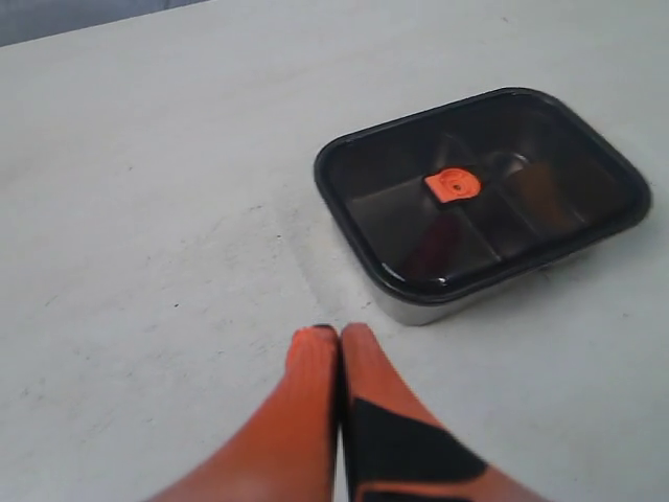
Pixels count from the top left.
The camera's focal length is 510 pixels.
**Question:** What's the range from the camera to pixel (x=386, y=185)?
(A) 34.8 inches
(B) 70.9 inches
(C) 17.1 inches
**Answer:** C

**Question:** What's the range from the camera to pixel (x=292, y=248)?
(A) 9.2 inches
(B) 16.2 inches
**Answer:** B

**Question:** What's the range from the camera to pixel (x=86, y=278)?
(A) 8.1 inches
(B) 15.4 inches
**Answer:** B

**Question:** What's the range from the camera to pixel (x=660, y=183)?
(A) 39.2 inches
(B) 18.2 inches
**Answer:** B

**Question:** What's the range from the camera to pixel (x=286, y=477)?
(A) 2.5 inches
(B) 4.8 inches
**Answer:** A

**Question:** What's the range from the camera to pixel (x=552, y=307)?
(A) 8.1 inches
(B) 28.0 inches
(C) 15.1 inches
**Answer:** C

